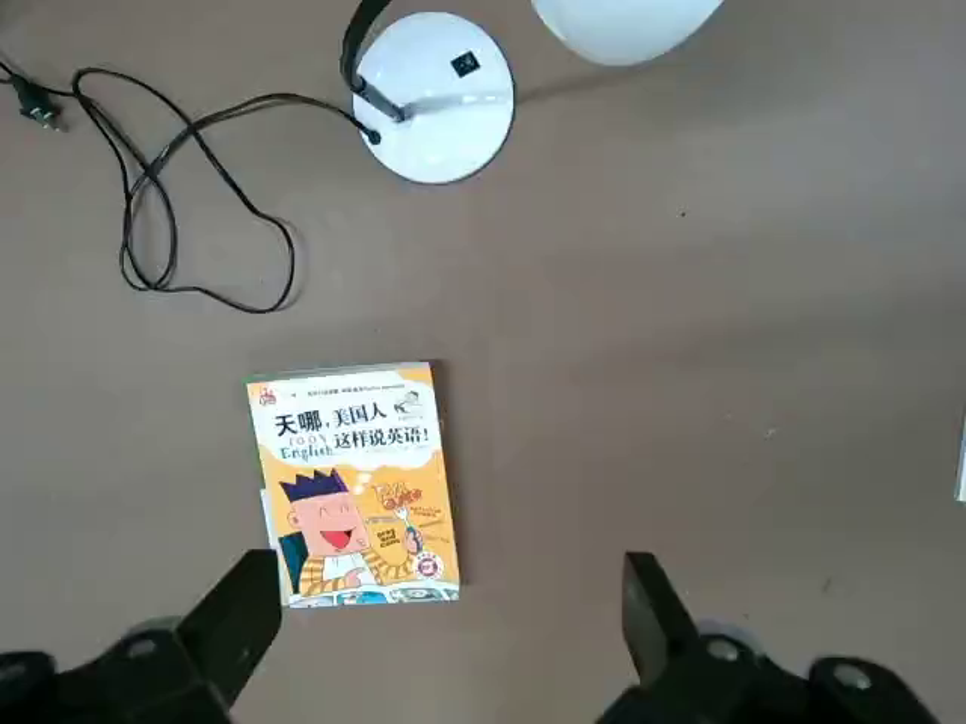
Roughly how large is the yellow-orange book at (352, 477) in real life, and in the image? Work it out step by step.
Real span ≈ 24.2 cm
Edges: (338, 368), (369, 603)
Span in pixels = sqrt((369 - 338)^2 + (603 - 368)^2) = 237 px
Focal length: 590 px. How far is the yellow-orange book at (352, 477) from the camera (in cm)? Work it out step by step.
Depth = focal length * real span / span in pixels = 590 * 24.2 / 237 = 60.2 cm
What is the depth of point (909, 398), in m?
0.548
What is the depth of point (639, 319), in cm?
54.6
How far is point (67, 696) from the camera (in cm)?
9.3
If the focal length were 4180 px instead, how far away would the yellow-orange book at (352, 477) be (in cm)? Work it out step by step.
Depth = focal length * real span / span in pixels = 4180 * 24.2 / 237 = 426.8 cm
